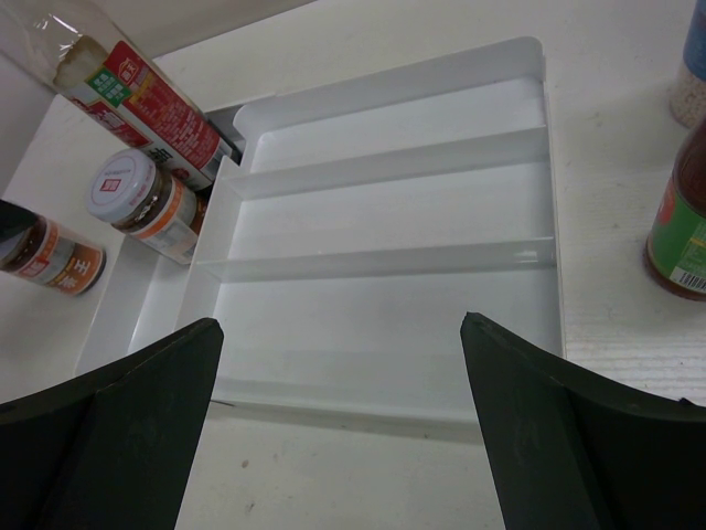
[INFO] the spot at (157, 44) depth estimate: 63.2 cm
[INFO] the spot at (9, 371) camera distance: 45.0 cm
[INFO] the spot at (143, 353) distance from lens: 10.7 cm
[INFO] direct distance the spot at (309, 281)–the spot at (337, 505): 15.4 cm
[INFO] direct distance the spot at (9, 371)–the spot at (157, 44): 48.0 cm
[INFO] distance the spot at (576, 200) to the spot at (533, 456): 23.2 cm
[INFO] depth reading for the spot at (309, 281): 33.4 cm
